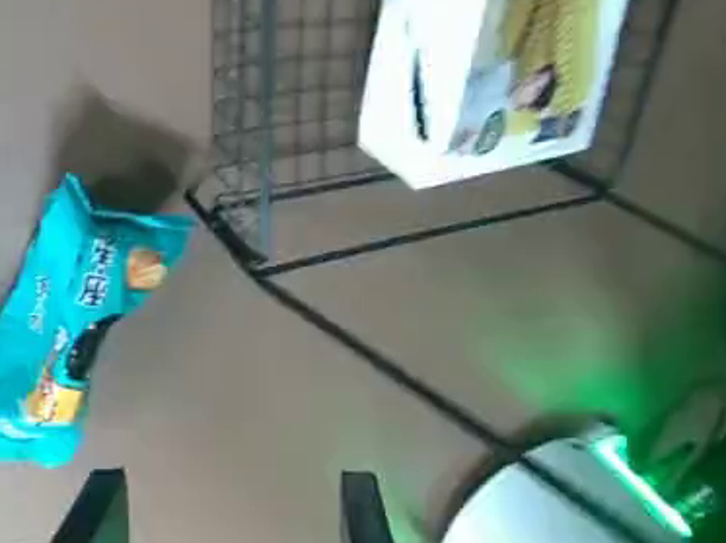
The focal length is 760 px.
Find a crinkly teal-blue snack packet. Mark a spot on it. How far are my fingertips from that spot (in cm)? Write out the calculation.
Where the fingertips would meet: pixel (237, 503), depth ≈ 15.6 cm
Crinkly teal-blue snack packet: pixel (53, 333), depth ≈ 26.2 cm
Ahead = object depth - fingertip depth = 26.2 - 15.6 = 10.6 cm
Right of the fingertips ≈ -7.0 cm
Down from the fingertips ≈ -2.2 cm
Straight-line distance = √(ahead² + right² + down²) = √(10.6² + (-7.0)² + (-2.2)²) = 12.9 cm
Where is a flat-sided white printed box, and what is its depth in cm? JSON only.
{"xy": [530, 24], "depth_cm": 26.5}
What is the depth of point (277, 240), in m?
0.332
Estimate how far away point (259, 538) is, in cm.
43.7
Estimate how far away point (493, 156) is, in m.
0.296
